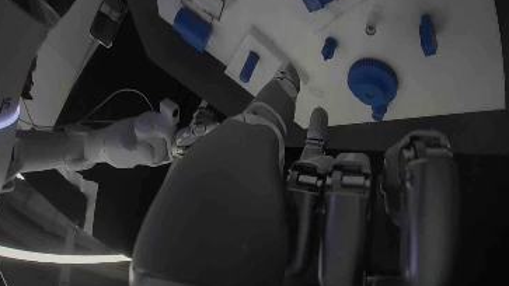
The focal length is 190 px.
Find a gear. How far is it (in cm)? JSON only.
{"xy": [370, 84], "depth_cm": 18.7}
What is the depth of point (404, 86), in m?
0.182
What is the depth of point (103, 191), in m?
1.096
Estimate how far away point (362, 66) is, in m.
0.188
